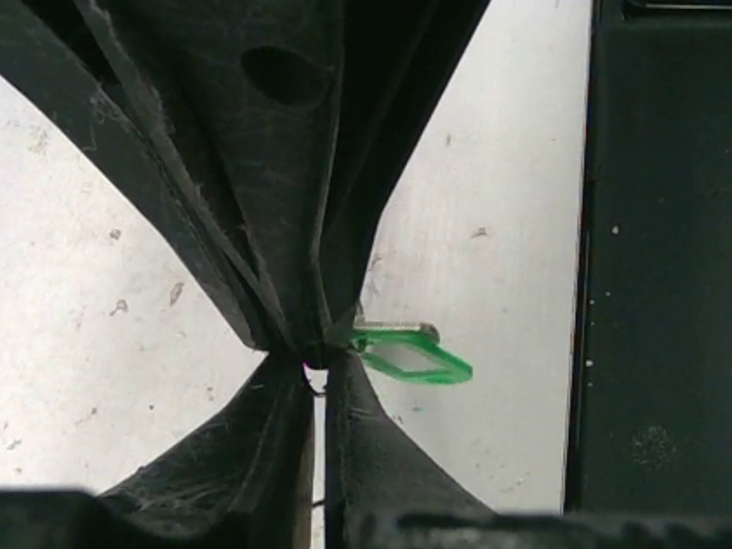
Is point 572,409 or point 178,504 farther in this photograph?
point 572,409

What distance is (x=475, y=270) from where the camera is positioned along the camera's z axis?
294 mm

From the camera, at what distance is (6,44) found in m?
0.078

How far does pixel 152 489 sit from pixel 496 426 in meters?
0.197

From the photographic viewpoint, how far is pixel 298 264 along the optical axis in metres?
0.106

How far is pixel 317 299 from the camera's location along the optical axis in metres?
0.115

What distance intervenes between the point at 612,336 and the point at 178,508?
0.744 ft

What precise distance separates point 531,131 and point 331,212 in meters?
0.241

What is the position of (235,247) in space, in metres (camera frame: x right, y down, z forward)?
(-0.018, -0.004, 0.104)

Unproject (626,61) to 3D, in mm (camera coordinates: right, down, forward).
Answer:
(115, -94, 336)

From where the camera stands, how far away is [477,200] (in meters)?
0.310

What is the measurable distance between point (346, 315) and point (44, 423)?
20.1 cm

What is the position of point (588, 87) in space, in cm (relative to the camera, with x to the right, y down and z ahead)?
(9.7, -8.2, 33.3)

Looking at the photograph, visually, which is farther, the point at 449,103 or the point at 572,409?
the point at 449,103

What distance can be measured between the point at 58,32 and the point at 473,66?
0.295 metres

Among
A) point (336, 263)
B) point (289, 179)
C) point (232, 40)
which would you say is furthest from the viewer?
point (336, 263)

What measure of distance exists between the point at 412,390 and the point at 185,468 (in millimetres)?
192

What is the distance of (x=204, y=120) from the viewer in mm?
81

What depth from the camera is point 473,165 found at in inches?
12.57

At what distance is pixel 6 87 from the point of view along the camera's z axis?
15.04 inches

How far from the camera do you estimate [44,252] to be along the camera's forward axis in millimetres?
325

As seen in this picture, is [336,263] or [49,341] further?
[49,341]

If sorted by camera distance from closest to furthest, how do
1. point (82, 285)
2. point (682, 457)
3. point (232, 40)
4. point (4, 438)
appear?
point (232, 40), point (682, 457), point (4, 438), point (82, 285)
